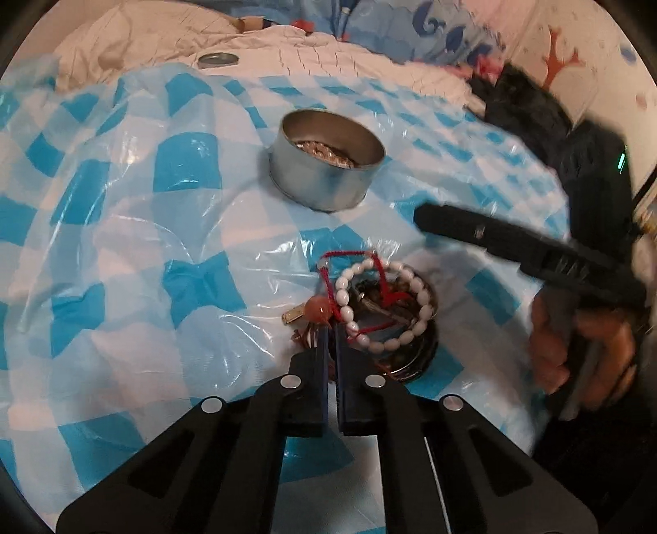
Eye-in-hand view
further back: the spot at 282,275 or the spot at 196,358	the spot at 282,275
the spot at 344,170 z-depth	18 centimeters
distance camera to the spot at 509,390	14 centimeters
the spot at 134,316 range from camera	12 centimeters
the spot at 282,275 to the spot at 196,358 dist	8 centimeters
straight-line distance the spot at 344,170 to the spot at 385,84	47 centimeters
